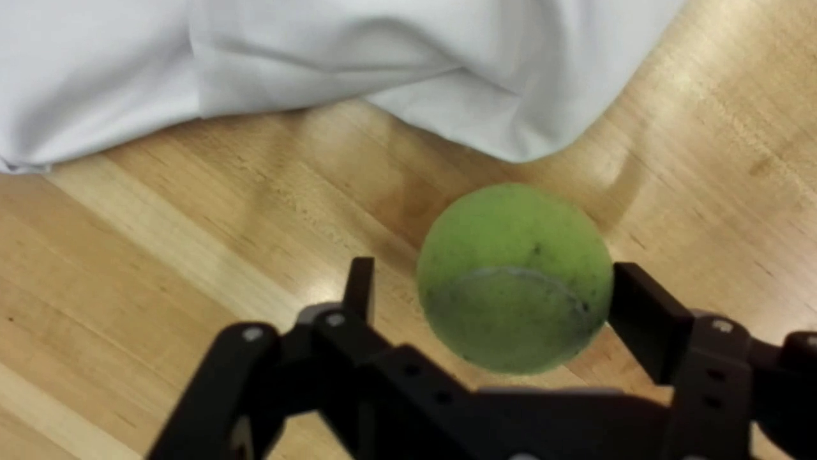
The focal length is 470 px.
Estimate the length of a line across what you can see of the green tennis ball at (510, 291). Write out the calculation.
Physical size ≈ 5.6 cm
Endpoints: (481, 365), (549, 194)
Size in the image = sqrt((549 - 481)^2 + (365 - 194)^2) = 184 px
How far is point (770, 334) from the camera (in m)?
0.195
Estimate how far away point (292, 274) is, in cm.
20.8
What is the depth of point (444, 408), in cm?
8.0
